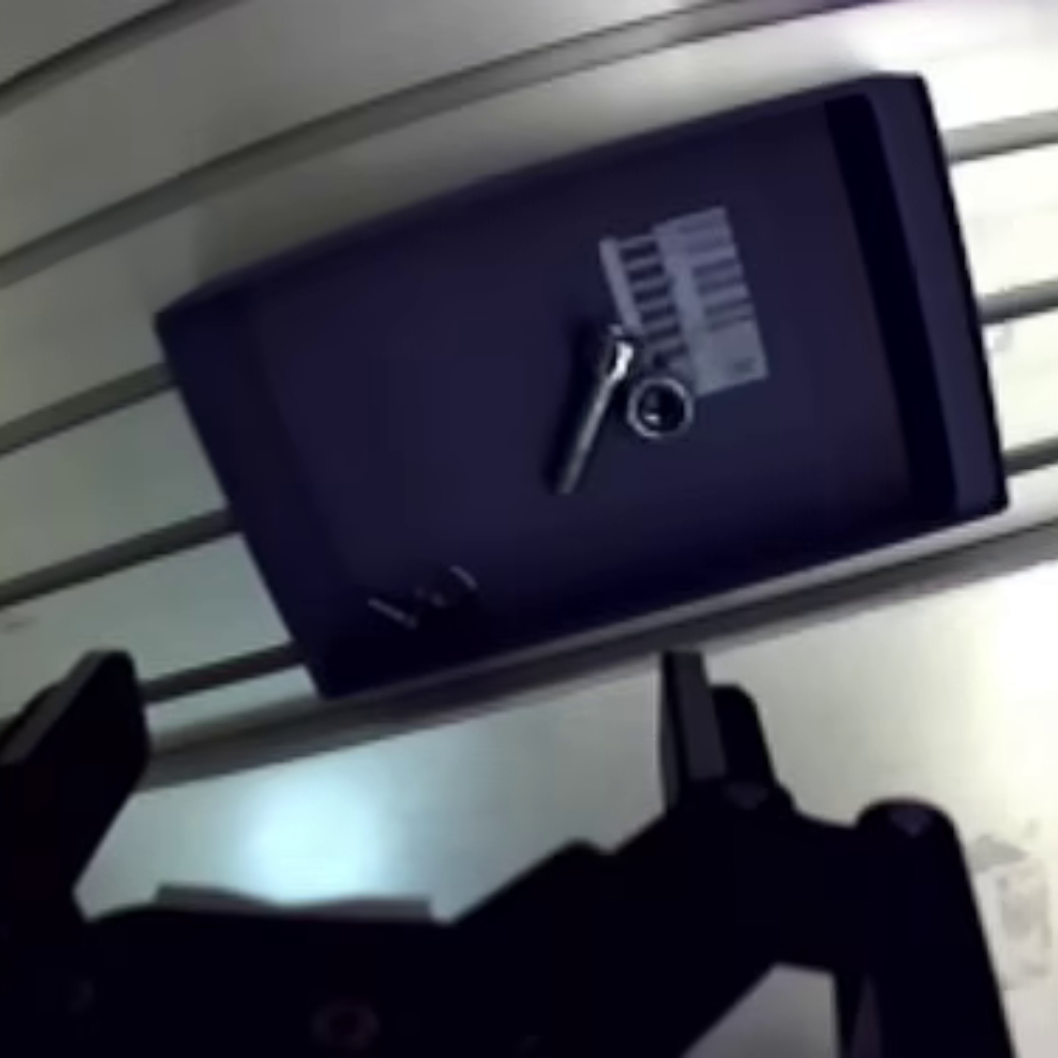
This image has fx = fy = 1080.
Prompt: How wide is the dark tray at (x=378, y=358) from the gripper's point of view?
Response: 12.9 cm

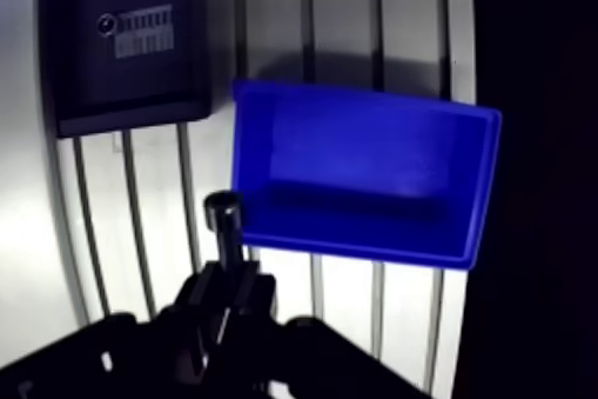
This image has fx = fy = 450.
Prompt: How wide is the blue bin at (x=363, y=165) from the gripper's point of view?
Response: 10.0 cm

